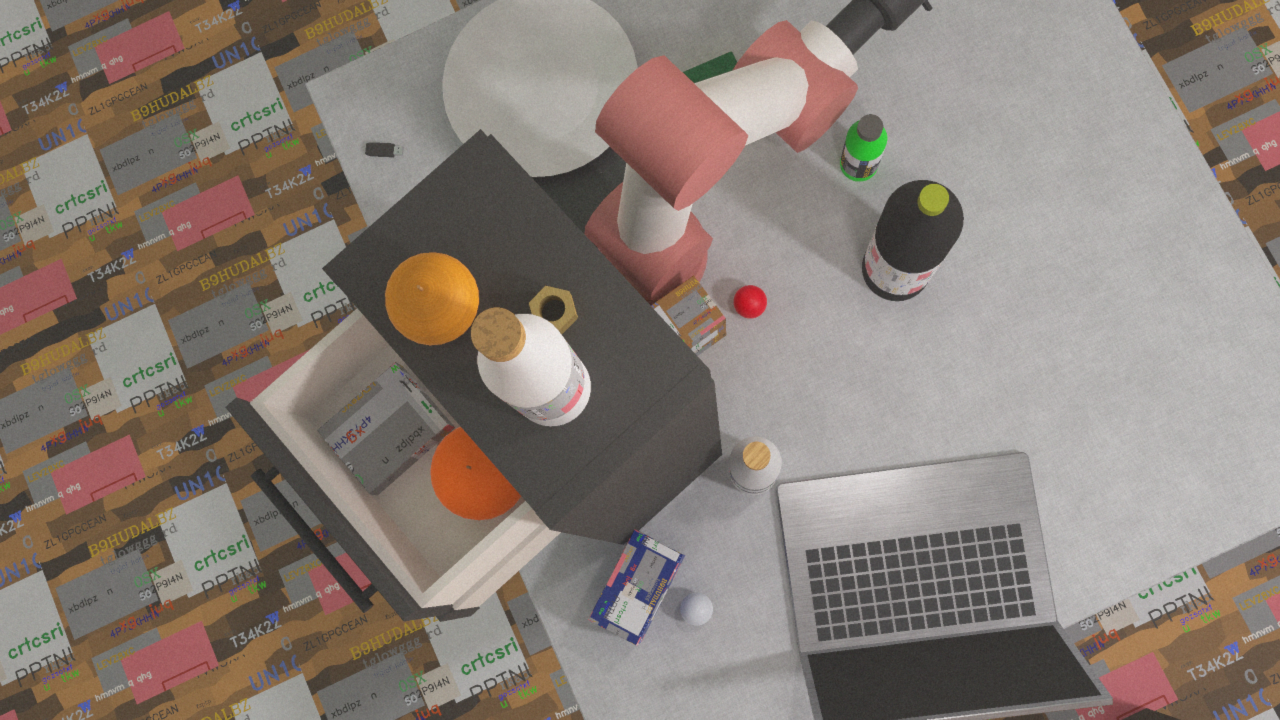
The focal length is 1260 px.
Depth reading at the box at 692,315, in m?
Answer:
1.51 meters
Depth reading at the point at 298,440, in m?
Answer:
1.04 meters
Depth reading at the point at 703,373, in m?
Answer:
0.96 meters
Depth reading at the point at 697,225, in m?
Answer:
1.52 meters
